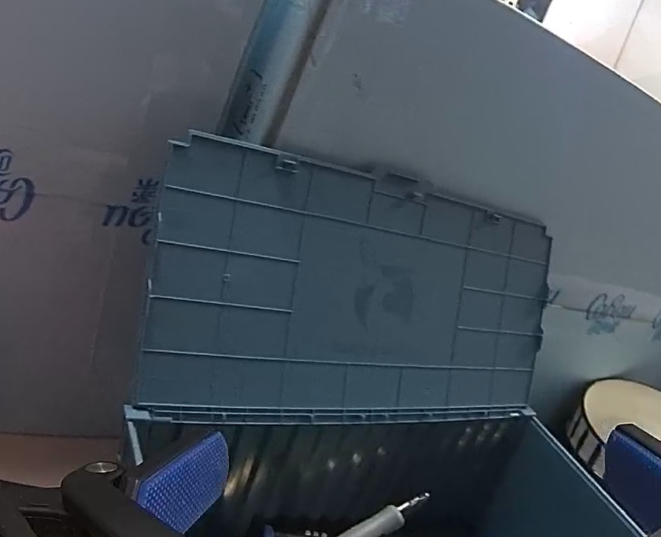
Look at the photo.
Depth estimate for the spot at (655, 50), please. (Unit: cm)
32.7 cm, roughly.
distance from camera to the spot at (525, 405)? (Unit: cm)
The camera is 28.6 cm from the spot at (525, 405).
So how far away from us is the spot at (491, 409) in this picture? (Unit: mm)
I'd say 274 mm.
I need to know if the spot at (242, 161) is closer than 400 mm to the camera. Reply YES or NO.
YES
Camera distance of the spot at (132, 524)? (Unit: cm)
Around 8.0 cm.
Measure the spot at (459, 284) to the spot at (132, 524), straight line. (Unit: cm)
roughly 20.4 cm
